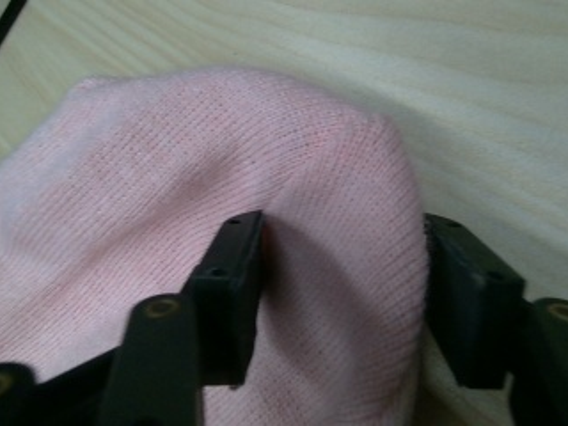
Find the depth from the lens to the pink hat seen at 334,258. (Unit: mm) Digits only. 87
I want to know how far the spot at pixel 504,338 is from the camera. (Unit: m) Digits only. 0.068
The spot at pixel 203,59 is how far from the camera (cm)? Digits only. 15.2
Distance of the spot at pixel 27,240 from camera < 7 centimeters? no
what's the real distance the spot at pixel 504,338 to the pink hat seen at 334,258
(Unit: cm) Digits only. 3.7
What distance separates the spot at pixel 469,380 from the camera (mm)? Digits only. 72
